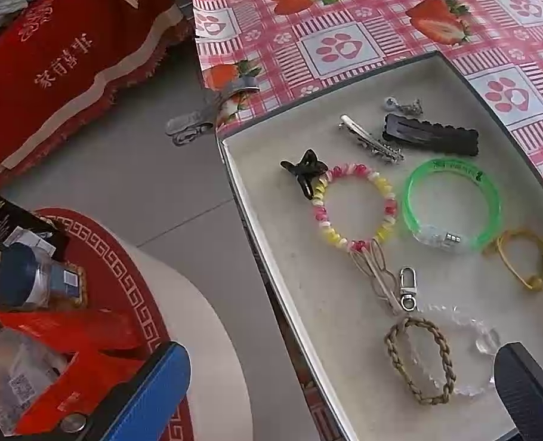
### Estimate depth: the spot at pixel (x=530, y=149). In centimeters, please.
26.0 centimeters

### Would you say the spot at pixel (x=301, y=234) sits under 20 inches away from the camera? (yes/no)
yes

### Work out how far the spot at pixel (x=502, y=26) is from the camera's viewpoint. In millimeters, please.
315 millimeters

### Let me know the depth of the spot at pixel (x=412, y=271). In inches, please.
9.7 inches

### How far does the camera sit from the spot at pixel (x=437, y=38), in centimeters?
32.6 centimeters

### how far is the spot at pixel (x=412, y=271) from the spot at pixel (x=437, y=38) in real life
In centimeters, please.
25.5 centimeters

